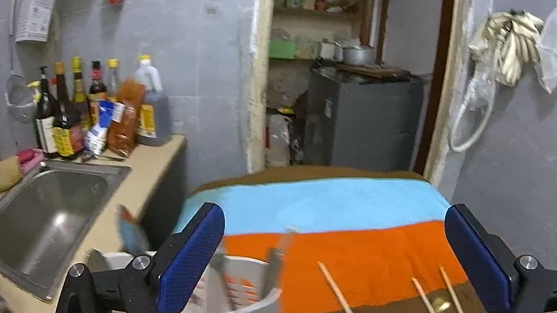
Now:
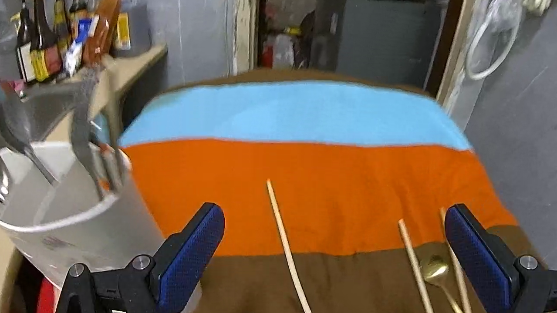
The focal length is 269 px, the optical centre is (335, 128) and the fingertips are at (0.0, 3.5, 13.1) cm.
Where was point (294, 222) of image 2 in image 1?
[343, 288]
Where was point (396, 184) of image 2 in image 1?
[408, 254]
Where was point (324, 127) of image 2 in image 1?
[348, 217]
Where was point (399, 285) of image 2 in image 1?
out of view
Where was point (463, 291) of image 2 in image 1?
out of view
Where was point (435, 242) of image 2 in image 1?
[439, 289]
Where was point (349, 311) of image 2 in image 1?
out of view
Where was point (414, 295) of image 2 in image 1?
out of view
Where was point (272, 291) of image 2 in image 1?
out of view
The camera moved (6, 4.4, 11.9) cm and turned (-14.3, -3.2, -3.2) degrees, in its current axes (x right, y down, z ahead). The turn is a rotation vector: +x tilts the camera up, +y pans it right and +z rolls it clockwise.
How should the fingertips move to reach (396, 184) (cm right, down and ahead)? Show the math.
Same point in image 1: (408, 254)
Lens distortion: too large to triangulate
Estimated depth ~ 30.1 cm
Right of the camera ~ 7.1 cm
Down from the camera ~ 6.5 cm
From the fingertips = (right, down, depth) - fingertips = (7.1, 6.5, 30.1) - (0.0, 3.5, 13.1) = (7.1, 3.0, 17.0) cm
Between the fingers? no
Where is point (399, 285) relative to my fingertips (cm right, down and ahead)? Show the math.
Same point in image 1: out of view, so can't triangulate
Estimated depth ~ 19.7 cm
Right of the camera ~ 5.5 cm
Down from the camera ~ 13.4 cm
From the fingertips = (right, down, depth) - fingertips = (5.5, 13.4, 19.7) - (0.0, 3.5, 13.1) = (5.5, 9.9, 6.6) cm
Between the fingers? no
